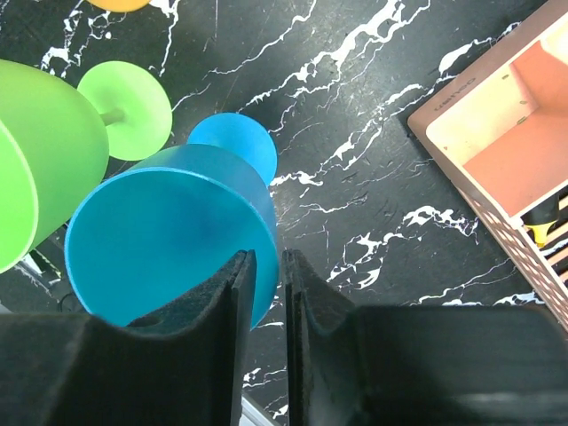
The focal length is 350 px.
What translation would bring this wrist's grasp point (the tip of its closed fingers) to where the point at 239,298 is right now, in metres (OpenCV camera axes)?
(-0.005, 0.008, -0.045)

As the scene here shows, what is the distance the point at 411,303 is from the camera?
34.2cm

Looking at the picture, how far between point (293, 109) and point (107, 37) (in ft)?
0.470

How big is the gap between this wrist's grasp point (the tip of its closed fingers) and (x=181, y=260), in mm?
65

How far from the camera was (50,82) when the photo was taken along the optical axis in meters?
0.148

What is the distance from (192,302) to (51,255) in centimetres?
31.0

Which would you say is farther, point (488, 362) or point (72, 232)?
point (72, 232)

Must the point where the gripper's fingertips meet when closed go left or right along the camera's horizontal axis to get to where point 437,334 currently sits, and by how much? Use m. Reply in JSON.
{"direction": "right", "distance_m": 0.022}

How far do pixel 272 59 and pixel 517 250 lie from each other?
23.1cm

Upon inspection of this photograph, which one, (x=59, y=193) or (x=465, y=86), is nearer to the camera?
(x=59, y=193)

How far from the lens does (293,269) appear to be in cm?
11.4

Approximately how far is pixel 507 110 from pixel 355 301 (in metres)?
0.207

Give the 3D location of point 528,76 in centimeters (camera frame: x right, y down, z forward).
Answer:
(17.2, -9.8, 24.3)

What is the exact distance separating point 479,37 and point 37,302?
0.452m

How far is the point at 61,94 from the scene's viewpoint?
0.489ft

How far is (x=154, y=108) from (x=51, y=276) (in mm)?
201

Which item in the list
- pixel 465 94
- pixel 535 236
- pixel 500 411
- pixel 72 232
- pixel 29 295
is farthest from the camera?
pixel 29 295

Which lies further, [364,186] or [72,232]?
[364,186]

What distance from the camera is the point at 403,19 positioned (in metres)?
0.242

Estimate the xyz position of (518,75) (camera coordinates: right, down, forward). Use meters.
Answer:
(0.170, -0.102, 0.251)

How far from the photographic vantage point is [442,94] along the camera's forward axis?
25.3 cm

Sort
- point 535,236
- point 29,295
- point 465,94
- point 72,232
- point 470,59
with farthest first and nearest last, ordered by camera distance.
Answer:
point 29,295 → point 535,236 → point 470,59 → point 465,94 → point 72,232

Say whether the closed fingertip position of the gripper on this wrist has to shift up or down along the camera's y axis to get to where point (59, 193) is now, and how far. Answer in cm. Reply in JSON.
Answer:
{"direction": "up", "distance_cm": 2.5}

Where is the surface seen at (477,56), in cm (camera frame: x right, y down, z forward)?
(14.0, -11.6, 25.0)

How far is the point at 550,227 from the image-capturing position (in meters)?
0.302

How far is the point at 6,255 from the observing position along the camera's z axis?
13.9 centimetres

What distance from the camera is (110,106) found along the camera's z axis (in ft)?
0.867
